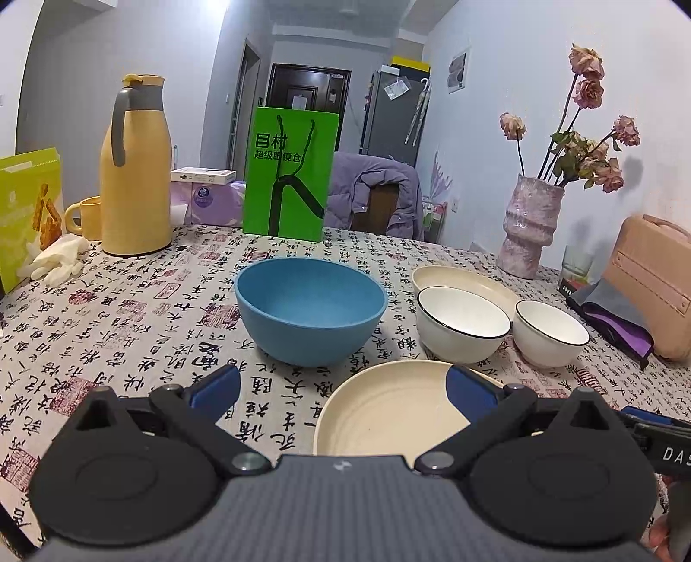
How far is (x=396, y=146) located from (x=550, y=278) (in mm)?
2639

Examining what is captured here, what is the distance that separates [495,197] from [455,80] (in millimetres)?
1228

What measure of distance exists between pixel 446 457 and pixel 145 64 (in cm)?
346.1

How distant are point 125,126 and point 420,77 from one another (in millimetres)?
3242

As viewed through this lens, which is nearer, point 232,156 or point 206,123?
point 206,123

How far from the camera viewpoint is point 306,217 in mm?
670

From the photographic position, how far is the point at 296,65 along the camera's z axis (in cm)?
404.4

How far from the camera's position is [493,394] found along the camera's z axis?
0.099 meters

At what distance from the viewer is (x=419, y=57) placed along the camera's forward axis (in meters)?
3.088

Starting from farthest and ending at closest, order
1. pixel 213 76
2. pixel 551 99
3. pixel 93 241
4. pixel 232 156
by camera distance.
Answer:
pixel 232 156
pixel 213 76
pixel 551 99
pixel 93 241

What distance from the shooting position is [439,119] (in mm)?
2452

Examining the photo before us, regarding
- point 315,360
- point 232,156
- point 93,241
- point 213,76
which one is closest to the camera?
point 315,360

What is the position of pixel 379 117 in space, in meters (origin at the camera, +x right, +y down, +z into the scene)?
(0.352, -1.689, 2.889)

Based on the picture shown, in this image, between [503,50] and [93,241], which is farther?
[503,50]

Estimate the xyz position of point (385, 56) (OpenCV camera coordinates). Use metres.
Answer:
(0.619, -3.454, 3.900)

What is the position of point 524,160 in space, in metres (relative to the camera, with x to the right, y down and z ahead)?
(0.849, -0.602, 1.267)

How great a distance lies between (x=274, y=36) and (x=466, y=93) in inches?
139.71

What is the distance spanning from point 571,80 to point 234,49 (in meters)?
3.087

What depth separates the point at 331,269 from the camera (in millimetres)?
384

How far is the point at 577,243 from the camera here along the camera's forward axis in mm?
885

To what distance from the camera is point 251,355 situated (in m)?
0.319

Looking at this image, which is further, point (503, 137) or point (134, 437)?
point (503, 137)

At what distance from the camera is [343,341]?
0.272 metres
